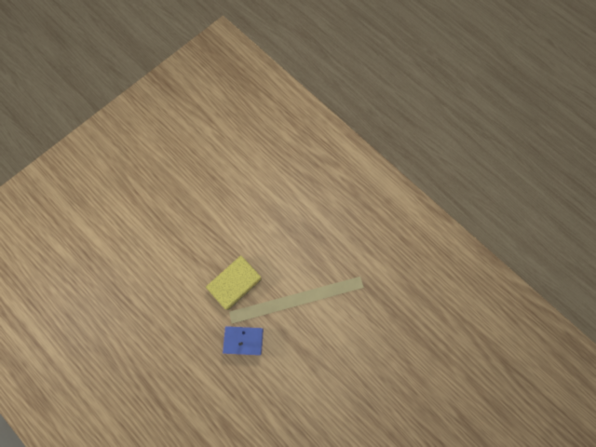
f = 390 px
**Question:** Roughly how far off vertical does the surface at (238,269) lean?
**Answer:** 90 deg

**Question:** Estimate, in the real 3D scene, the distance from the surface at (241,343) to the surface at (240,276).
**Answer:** 13cm

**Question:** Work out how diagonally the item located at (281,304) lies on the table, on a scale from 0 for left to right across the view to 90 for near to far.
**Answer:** 15 deg

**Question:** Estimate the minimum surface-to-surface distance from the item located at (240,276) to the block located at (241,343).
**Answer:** 3cm

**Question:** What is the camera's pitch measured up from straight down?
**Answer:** 15 deg

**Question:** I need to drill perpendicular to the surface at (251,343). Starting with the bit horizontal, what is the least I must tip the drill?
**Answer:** 90 deg

